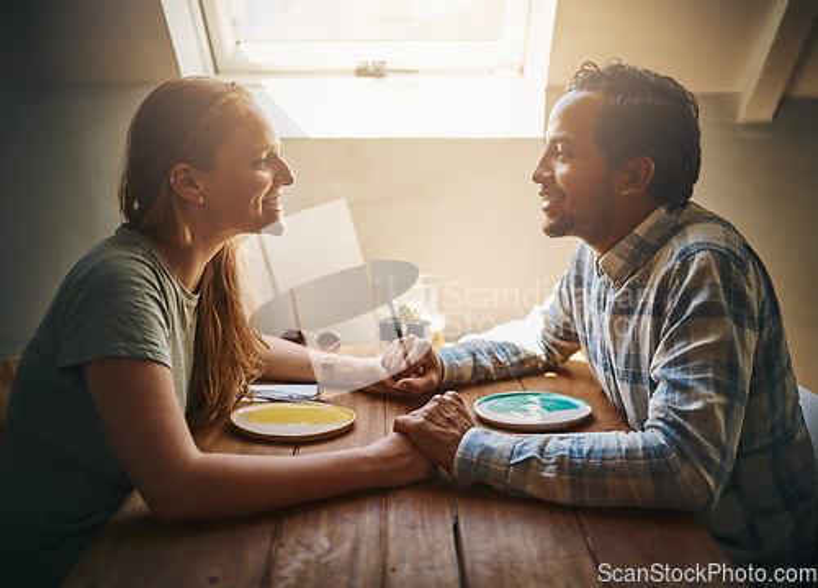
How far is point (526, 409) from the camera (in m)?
1.459
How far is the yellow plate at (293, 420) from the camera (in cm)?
139.4
